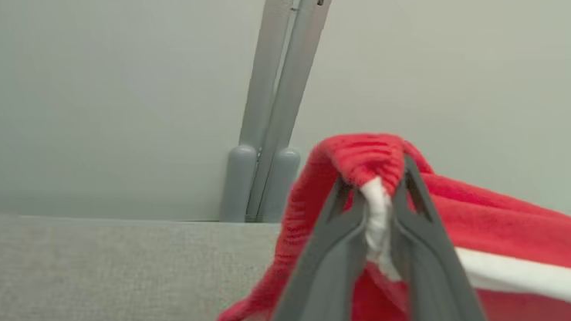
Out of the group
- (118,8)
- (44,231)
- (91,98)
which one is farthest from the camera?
(91,98)

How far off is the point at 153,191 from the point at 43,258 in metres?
0.359

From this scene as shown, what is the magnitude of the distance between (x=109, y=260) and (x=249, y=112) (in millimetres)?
316

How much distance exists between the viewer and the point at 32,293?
229mm

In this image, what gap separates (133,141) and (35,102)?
0.113 metres

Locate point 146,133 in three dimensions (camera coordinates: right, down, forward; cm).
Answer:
(-18.1, -3.7, 54.7)

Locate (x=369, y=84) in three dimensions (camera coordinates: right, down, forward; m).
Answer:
(0.120, -0.110, 0.528)

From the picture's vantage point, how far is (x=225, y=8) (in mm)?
455

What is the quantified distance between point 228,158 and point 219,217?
118mm

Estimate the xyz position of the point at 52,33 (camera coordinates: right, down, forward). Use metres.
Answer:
(-0.252, -0.140, 0.459)

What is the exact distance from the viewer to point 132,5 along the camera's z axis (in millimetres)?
447

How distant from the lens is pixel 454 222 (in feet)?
0.421

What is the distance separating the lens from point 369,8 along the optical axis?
0.462 m

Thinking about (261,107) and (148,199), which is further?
(148,199)

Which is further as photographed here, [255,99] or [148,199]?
[148,199]

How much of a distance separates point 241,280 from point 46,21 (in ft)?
1.228

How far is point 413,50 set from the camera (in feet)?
1.640

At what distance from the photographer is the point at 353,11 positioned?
1.524 feet

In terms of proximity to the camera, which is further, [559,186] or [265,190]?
[559,186]

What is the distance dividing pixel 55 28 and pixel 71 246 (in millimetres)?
300

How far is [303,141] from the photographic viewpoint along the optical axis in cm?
58.1

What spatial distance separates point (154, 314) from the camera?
22.8cm

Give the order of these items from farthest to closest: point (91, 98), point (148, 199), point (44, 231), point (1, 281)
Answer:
point (148, 199) > point (91, 98) > point (44, 231) > point (1, 281)
